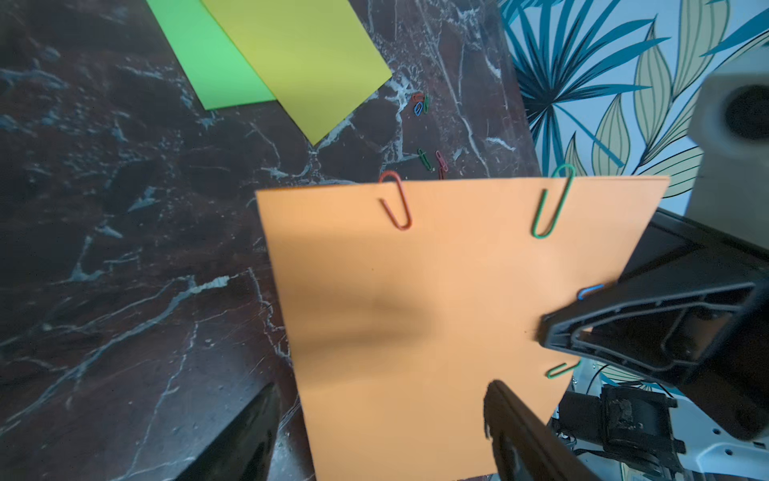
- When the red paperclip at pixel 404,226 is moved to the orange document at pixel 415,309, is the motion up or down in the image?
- down
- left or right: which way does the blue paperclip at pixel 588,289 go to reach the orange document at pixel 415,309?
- left
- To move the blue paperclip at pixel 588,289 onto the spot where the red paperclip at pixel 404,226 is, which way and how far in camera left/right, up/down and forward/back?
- 87 millimetres left, then 26 millimetres up, then 29 millimetres back
